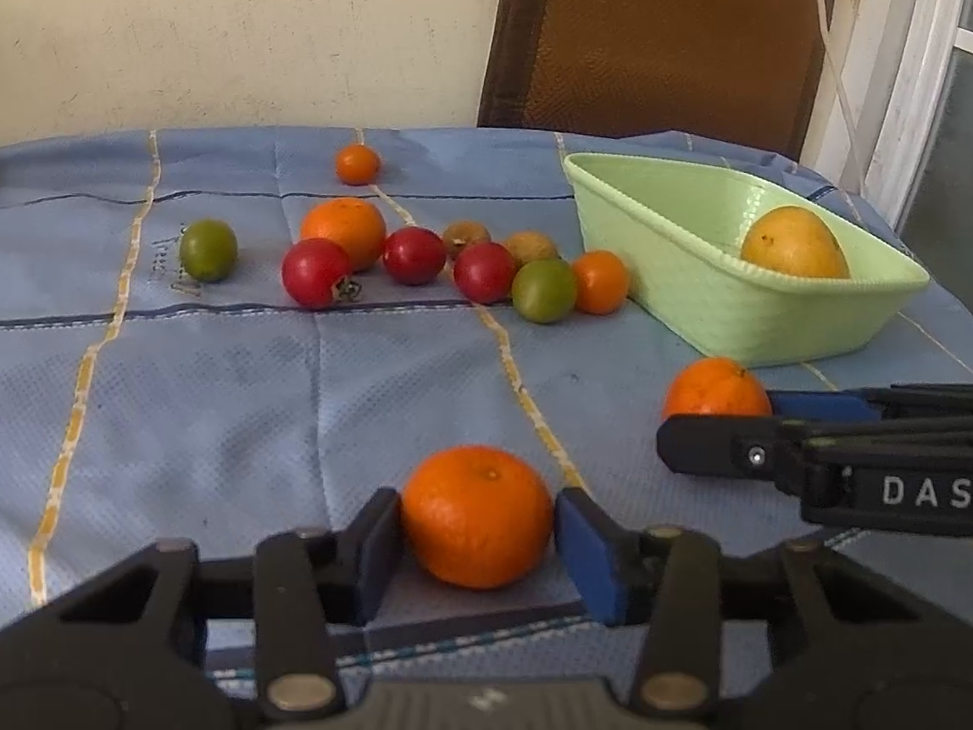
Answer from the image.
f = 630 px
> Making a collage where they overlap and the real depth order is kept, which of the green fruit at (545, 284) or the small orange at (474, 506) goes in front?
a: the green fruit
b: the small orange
b
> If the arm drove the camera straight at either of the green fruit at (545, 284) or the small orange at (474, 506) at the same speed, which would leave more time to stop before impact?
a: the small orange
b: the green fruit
b
